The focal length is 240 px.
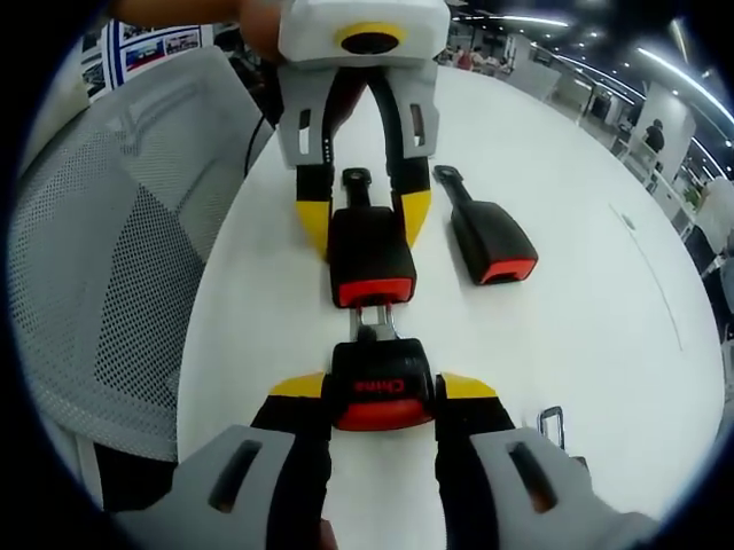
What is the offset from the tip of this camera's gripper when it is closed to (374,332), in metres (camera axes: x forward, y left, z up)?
(0.011, 0.004, 0.029)

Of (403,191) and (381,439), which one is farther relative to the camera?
(403,191)

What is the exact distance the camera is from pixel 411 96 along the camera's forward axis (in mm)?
112

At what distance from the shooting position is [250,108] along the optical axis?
0.278 m

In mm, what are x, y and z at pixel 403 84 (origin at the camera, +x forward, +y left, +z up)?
(107, -17, 109)

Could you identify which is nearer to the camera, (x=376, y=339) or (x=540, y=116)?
(x=376, y=339)

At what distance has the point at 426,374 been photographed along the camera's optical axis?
114mm

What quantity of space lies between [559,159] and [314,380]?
0.519 metres

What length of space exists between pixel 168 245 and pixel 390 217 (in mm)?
199

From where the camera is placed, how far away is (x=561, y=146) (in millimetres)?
371

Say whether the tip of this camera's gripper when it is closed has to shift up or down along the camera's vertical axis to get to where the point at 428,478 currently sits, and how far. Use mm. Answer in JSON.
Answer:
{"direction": "down", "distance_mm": 52}

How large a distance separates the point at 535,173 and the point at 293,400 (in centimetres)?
39.3

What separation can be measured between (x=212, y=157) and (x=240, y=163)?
4.8cm

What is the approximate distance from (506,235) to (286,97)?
6.75 inches

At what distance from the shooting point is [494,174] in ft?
0.876

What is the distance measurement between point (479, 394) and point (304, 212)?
136mm

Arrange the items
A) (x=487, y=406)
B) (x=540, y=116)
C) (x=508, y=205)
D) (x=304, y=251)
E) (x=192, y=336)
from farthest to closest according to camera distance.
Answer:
1. (x=540, y=116)
2. (x=508, y=205)
3. (x=304, y=251)
4. (x=192, y=336)
5. (x=487, y=406)

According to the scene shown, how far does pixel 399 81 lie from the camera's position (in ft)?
0.348

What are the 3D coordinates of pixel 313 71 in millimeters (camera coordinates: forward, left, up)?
(92, 32, 108)

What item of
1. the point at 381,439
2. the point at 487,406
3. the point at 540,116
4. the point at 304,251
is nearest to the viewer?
the point at 487,406

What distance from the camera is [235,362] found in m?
0.131

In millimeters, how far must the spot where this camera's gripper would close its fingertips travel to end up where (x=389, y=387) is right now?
22

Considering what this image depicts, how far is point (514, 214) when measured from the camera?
8.95 inches

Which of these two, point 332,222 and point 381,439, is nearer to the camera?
point 381,439

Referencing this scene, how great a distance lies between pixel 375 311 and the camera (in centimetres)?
15.0

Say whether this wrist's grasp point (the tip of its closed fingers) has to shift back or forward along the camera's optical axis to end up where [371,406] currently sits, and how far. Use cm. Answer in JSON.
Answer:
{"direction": "back", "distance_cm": 2.5}

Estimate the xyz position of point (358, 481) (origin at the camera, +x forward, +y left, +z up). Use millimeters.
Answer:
(97, 8, -112)
